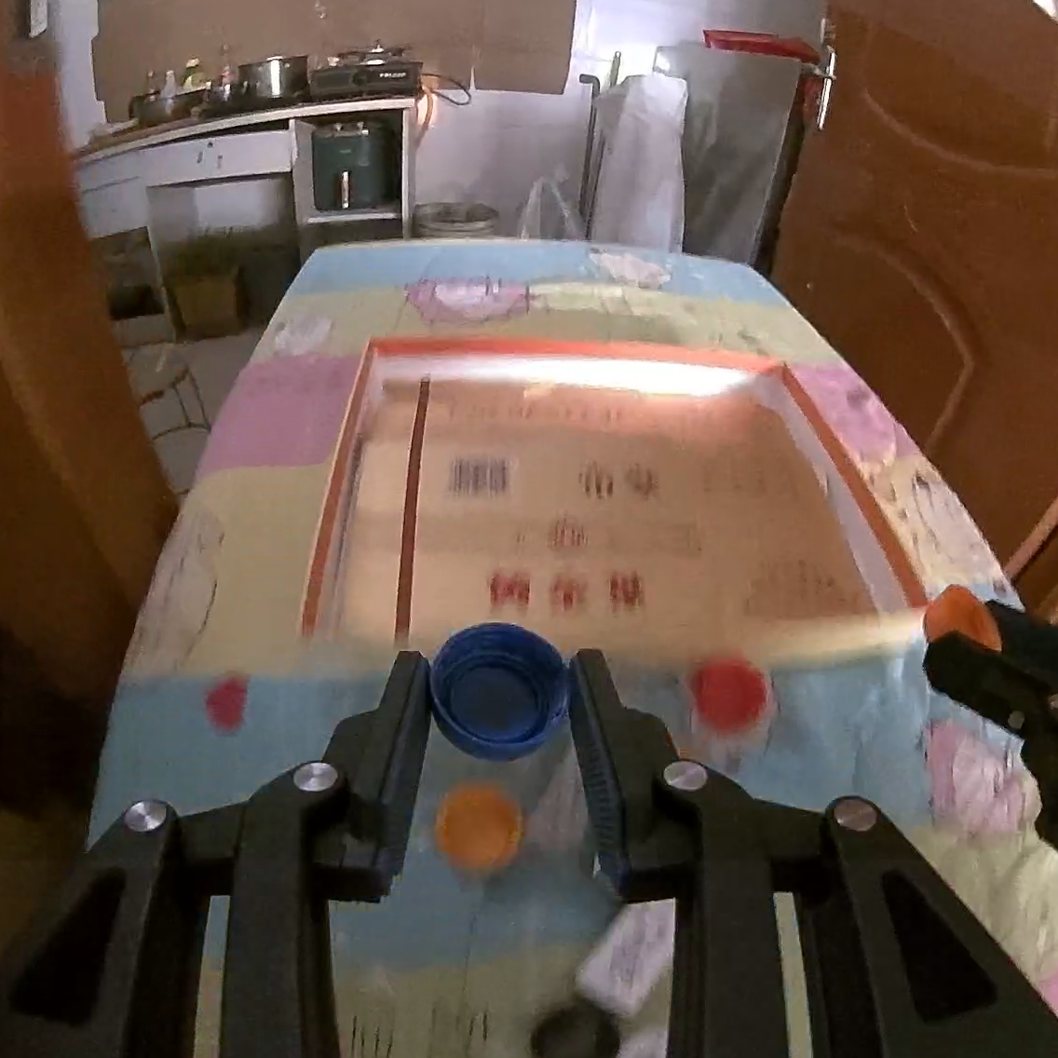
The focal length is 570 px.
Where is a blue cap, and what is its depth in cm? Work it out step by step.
Position in the image: (500, 685)
Opposite edges: (499, 623), (499, 759)
Size in the image = 759 − 623 = 136 px
True size ≈ 2.9 cm
Depth = focal length × true size / size in the image = 570 × 2.9 / 136 = 12.2 cm
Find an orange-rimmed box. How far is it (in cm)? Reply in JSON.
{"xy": [660, 501], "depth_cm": 30.3}
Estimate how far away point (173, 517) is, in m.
0.288
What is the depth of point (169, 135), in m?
1.141
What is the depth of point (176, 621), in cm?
23.5
